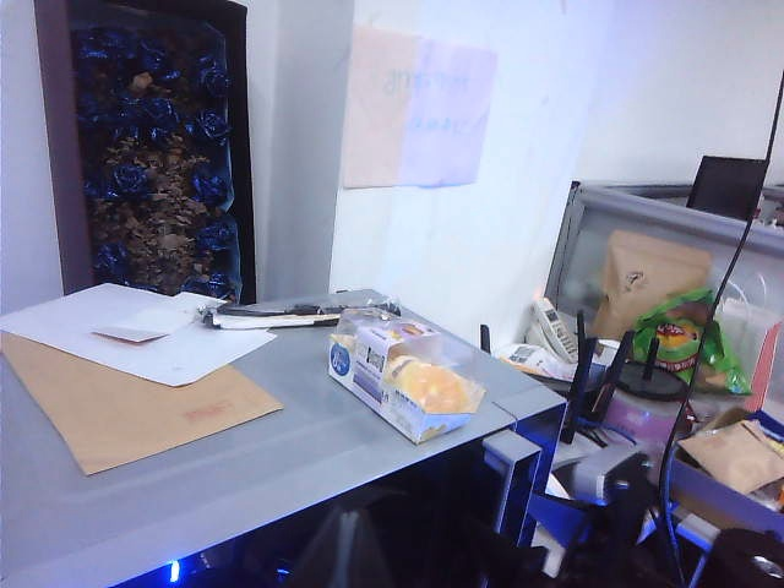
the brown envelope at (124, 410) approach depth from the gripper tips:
248 millimetres
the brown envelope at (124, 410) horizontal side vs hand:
left
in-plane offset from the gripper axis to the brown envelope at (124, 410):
left: 195 millimetres, then down: 191 millimetres
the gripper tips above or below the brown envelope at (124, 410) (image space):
below
